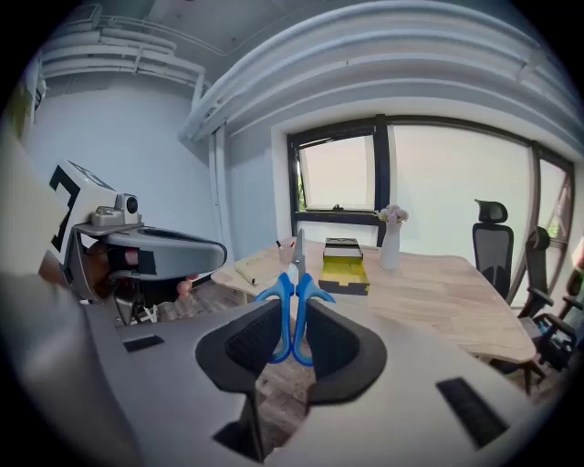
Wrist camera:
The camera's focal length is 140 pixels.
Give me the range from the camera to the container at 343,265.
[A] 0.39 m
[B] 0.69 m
[B] 0.69 m
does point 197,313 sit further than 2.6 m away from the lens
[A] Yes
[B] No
[B] No
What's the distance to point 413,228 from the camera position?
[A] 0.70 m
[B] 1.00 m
[B] 1.00 m
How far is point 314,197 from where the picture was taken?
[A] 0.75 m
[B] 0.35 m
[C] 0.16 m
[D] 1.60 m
[D] 1.60 m
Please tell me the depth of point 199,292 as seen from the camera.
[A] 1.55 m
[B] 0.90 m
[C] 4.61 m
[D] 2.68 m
[A] 1.55 m
